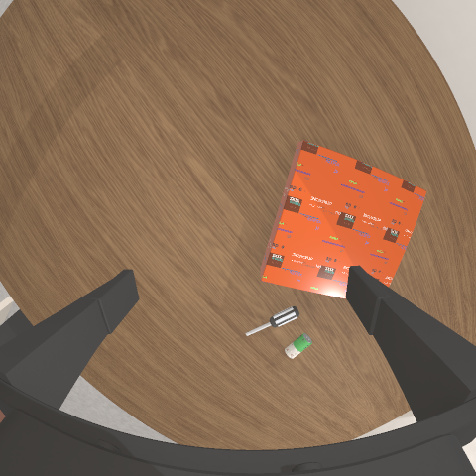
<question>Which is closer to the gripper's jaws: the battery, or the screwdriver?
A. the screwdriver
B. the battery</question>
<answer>A. the screwdriver</answer>
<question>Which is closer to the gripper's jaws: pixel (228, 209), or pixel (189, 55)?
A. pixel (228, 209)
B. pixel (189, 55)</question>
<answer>A. pixel (228, 209)</answer>
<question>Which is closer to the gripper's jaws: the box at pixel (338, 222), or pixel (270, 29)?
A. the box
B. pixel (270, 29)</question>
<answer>A. the box</answer>
